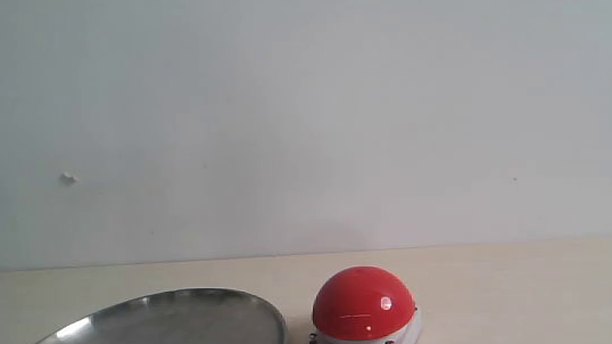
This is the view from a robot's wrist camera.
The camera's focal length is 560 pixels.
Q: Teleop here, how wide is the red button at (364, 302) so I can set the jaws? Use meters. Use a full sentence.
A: The red button at (364, 302) is roughly 0.087 meters across.
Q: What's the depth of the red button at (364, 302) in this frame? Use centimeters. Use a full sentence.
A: In this image, the depth of the red button at (364, 302) is roughly 46.5 centimeters.
